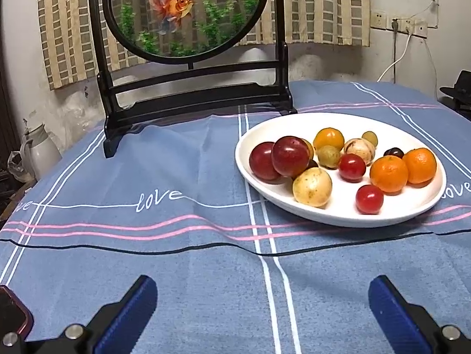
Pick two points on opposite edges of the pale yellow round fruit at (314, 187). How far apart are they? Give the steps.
Actual span ≈ 3.7 cm
Edge pixels: (292, 187), (332, 187)
Apparent span = 332 - 292 = 40 px
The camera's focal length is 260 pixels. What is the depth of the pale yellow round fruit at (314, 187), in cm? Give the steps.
Distance = focal length · actual span / apparent span = 260 · 3.7 / 40 = 24.1 cm
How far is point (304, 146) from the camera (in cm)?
24.3
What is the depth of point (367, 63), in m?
1.03
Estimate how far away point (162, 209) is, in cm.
26.1
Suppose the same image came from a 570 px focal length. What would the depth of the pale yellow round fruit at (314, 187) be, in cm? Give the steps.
Distance = focal length · actual span / apparent span = 570 · 3.7 / 40 = 52.7 cm
